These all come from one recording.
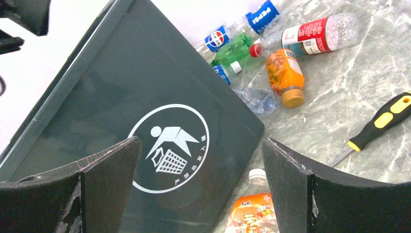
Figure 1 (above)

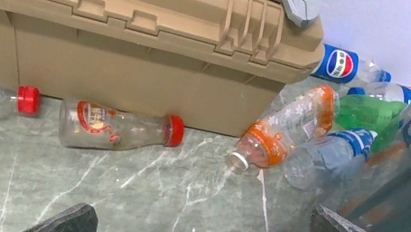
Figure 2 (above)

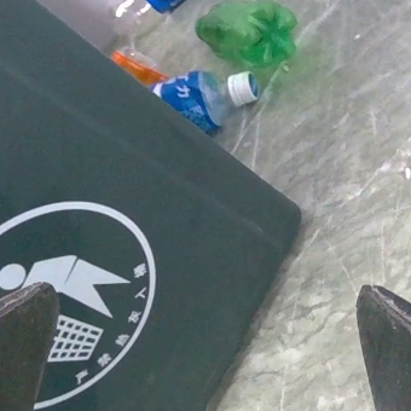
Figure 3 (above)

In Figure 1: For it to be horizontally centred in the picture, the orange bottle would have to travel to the left.
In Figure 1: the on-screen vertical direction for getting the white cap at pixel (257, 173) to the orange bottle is up
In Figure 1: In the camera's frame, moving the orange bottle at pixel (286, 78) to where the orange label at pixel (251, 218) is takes 0.083 metres to the left, 0.229 metres down and 0.084 metres back.
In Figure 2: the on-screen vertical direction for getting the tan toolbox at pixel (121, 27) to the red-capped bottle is down
